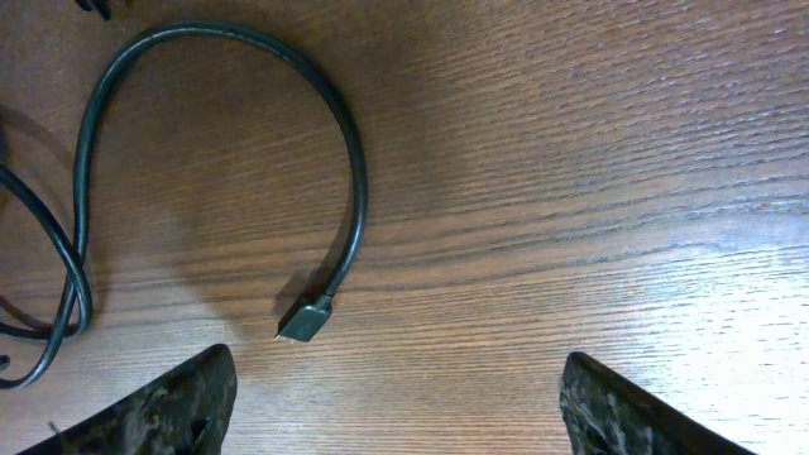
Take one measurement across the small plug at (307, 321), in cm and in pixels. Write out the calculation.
Actual size: about 1.5 cm
Endpoints: (292, 308), (317, 330)
Size in pixels = sqrt((317 - 292)^2 + (330 - 308)^2) = 33 px
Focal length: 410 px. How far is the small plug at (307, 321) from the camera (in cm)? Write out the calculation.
Distance from the camera = focal length * actual size / size in pixels = 410 * 1.5 / 33 = 18.6 cm
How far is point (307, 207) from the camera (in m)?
0.169
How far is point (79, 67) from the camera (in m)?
0.178
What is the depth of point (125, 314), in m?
0.216
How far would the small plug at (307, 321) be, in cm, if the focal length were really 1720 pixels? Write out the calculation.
Distance from the camera = focal length * actual size / size in pixels = 1720 * 1.5 / 33 = 78.2 cm
